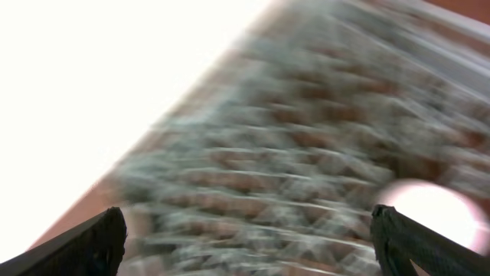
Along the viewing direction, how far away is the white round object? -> 25.9 cm
